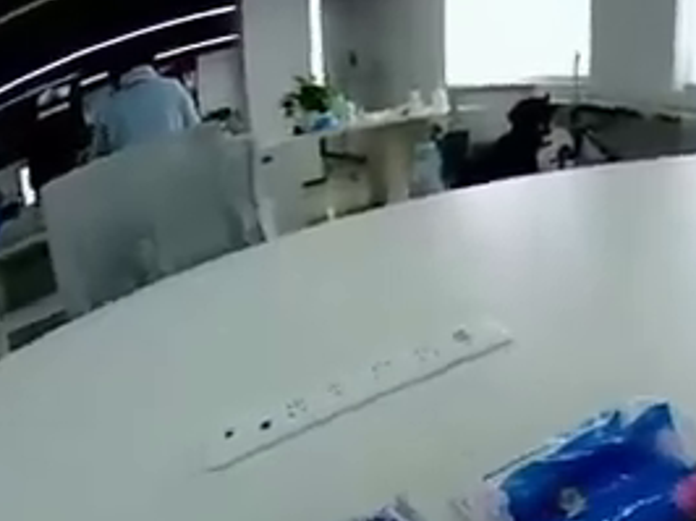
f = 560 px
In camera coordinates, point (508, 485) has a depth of 9.9 inches.
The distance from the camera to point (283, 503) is 13.8 inches.
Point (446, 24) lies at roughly 173.1 inches from the camera.
